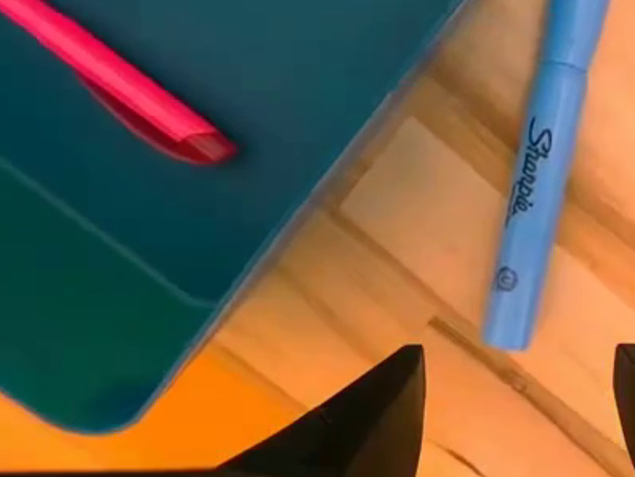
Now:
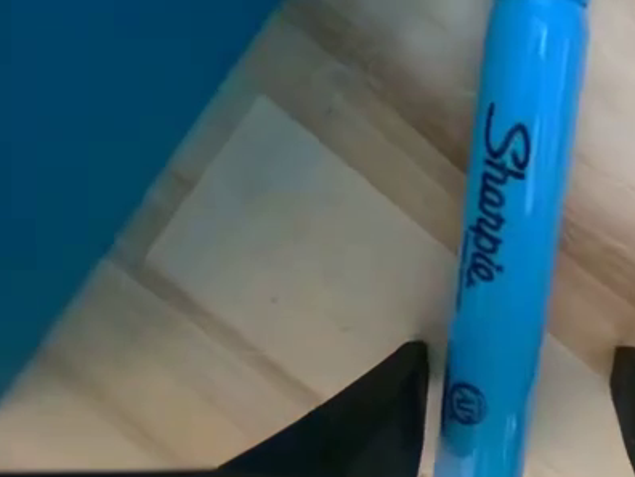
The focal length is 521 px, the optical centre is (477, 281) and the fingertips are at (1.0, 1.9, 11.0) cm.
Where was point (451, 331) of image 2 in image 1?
[502, 239]
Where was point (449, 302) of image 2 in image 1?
[502, 224]
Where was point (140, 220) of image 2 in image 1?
[339, 187]
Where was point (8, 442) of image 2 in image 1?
[260, 323]
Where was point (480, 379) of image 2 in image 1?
[515, 265]
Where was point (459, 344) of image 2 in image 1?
[506, 246]
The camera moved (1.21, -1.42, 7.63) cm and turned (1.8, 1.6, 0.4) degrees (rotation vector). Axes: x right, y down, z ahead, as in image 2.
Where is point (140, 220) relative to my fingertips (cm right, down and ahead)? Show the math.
In image 1: (339, 187)
Lens distortion: small
With the camera's turn undone = (339, 187) rotated by (-1.8, -1.6, -0.4) degrees = (323, 204)
Parallax in x = 323 - 140 = 183 px
Pixels from centre = 323 - 477 = -154 px
Depth = (focal length · move right - pixels from centre · move ahead) / parallax = (521 · 1.21 - (-154) · 7.63) / 183 = (630.41 - (-1175.02)) / 183 = 1805.43 / 183 = 9.9 cm
Right of the camera = (x - centre x) · depth / focal length = (140 - 477) · 9.9 / 521 = -6.4 cm
Down from the camera = (y - centre y) · depth / focal length = (220 - 281) · 9.9 / 521 = -1.2 cm
From the fingertips = (right, down, depth) - fingertips = (-6.4, -1.2, 9.9) - (1.0, 1.9, 11.0) = (-7.4, -3.1, -1.1) cm
Between the fingers? no
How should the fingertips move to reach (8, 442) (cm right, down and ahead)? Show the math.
In image 1: (260, 323)
Lens distortion: small
With the camera's turn undone = (260, 323) rotated by (-1.8, -1.6, -0.4) degrees = (242, 342)
Parallax in x = 242 - 8 = 234 px
Pixels from centre = 242 - 477 = -235 px
Depth = (focal length · move right - pixels from centre · move ahead) / parallax = (521 · 1.21 - (-235) · 7.63) / 234 = (630.41 - (-1793.05)) / 234 = 2423.46 / 234 = 10.4 cm
Right of the camera = (x - centre x) · depth / focal length = (8 - 477) · 10.4 / 521 = -9.4 cm
Down from the camera = (y - centre y) · depth / focal length = (442 - 281) · 10.4 / 521 = 3.2 cm
From the fingertips = (right, down, depth) - fingertips = (-9.4, 3.2, 10.4) - (1.0, 1.9, 11.0) = (-10.4, 1.3, -0.6) cm
Between the fingers? no
